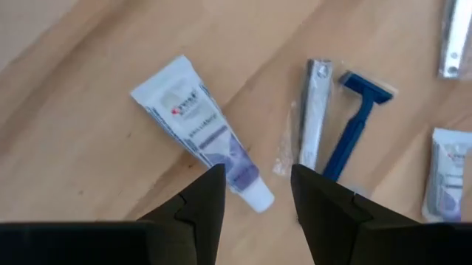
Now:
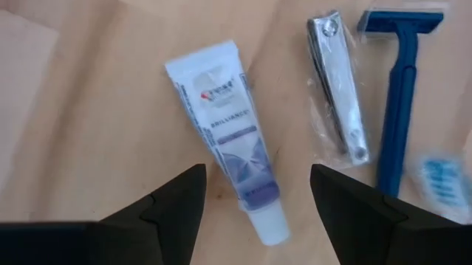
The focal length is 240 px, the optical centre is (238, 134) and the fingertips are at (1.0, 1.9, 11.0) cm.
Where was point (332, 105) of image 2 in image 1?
[302, 128]
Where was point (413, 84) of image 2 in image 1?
[359, 135]
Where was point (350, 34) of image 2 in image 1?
[332, 82]
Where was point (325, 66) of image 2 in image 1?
[309, 97]
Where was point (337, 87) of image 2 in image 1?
[310, 116]
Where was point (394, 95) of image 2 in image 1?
[345, 138]
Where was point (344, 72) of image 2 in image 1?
[320, 107]
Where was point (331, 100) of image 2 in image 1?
[302, 123]
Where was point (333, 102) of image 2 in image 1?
[303, 126]
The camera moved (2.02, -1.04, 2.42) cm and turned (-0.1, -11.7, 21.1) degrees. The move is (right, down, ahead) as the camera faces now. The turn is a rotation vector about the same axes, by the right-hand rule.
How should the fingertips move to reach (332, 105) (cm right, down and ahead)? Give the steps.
Same point in image 1: (302, 128)
Lens distortion: small
Corrected for the turn = (302, 128) rotated by (0.1, 11.7, -21.1) degrees = (350, 93)
Disparity in x = 350 - 332 = 18 px
Pixels from centre = 350 - 238 = 112 px
Depth = (focal length · move right - pixels from centre · move ahead) / disparity = (240 · 2.02 - 112 · 2.42) / 18 = (484.8 - 271.04) / 18 = 213.76 / 18 = 11.9 cm
Right of the camera = (x - centre x) · depth / focal length = (332 - 238) · 11.9 / 240 = 4.7 cm
Down from the camera = (y - centre y) · depth / focal length = (105 - 134) · 11.9 / 240 = -1.4 cm
From the fingertips = (right, down, depth) - fingertips = (4.7, -1.4, 11.9) - (1.0, 1.9, 11.0) = (3.7, -3.3, 0.9) cm
Between the fingers? no
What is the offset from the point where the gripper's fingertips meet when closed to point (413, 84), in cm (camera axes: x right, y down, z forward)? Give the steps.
Same point in image 1: (359, 135)
Lens distortion: small
Corrected for the turn = (359, 135) rotated by (0.1, 11.7, -21.1) degrees = (418, 75)
Disparity in y = 75 - 84 = -9 px, too small to triangulate
Estimated depth ≈ 11.9 cm
Right of the camera = (x - centre x) · depth / focal length = (413 - 238) · 11.9 / 240 = 8.7 cm
Down from the camera = (y - centre y) · depth / focal length = (84 - 134) · 11.9 / 240 = -2.5 cm
From the fingertips = (right, down, depth) - fingertips = (8.7, -2.5, 11.9) - (1.0, 1.9, 11.0) = (7.7, -4.4, 0.9) cm
Between the fingers? no
